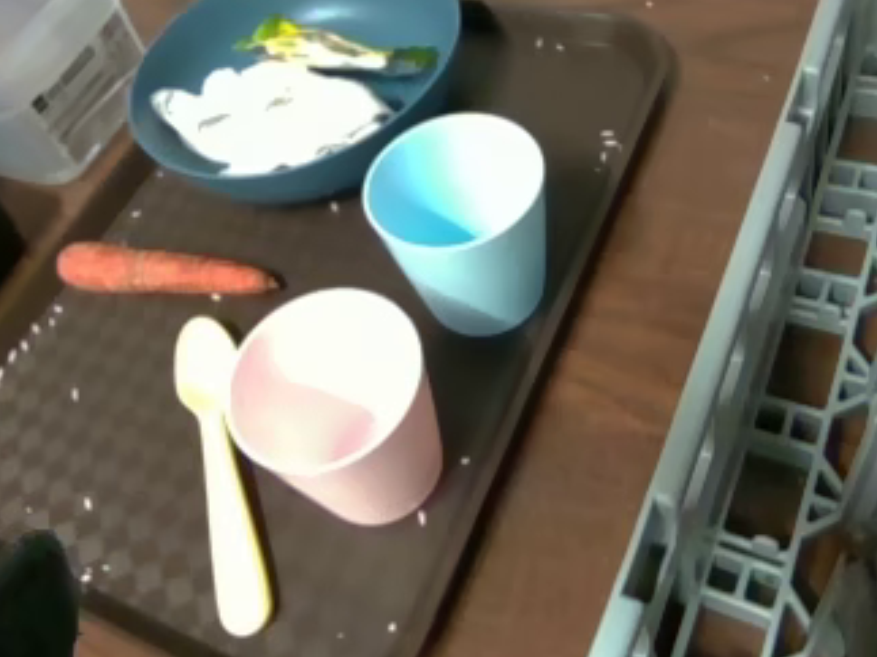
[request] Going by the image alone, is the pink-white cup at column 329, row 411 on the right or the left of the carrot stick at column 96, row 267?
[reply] Right
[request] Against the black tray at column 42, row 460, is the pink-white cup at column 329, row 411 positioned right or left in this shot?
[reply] Right
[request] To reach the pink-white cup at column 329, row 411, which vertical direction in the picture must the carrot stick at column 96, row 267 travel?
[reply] Down
